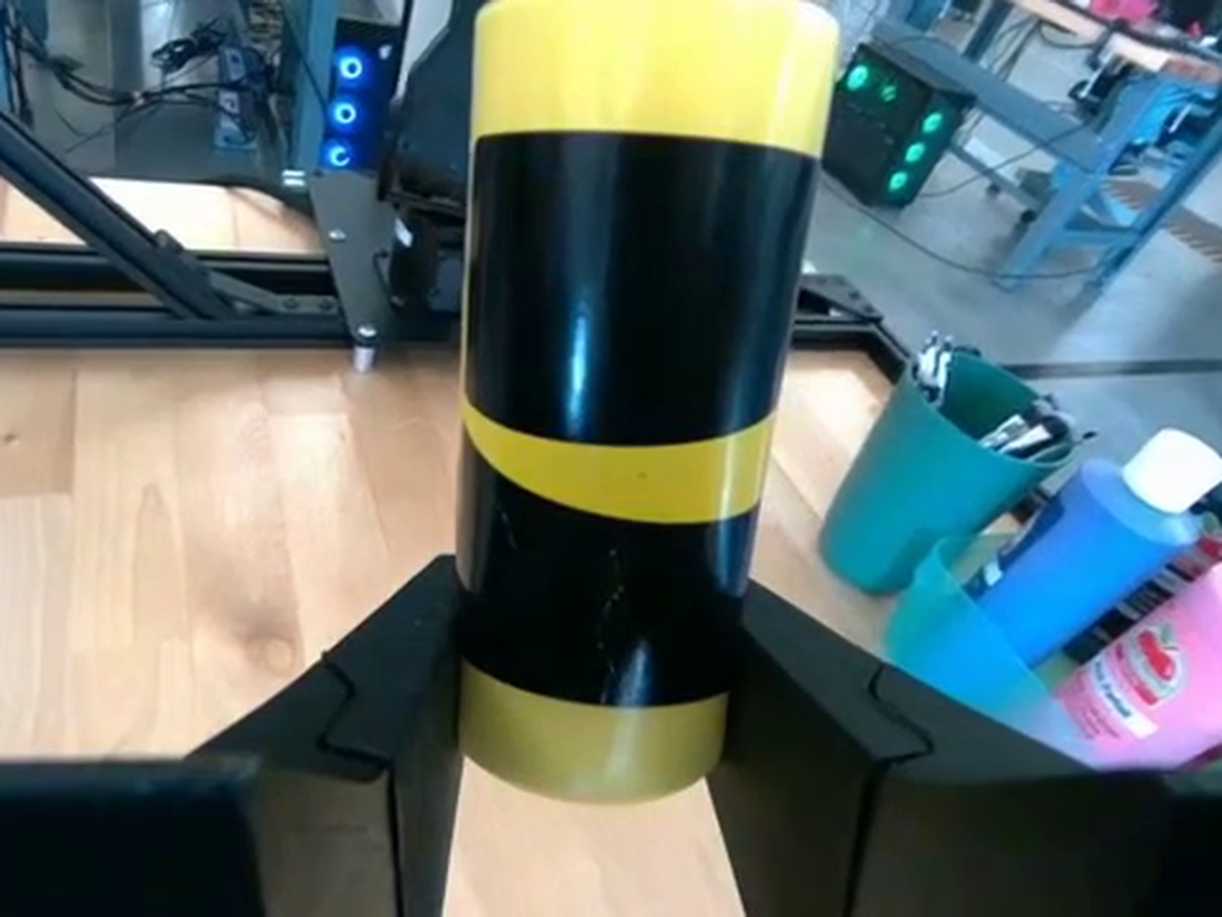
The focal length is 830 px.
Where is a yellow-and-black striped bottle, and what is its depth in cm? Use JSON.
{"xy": [647, 118], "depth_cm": 6.8}
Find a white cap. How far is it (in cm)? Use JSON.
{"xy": [1174, 469], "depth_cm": 32.9}
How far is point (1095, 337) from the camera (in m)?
2.913
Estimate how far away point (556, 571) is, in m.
0.081
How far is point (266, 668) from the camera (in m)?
0.345
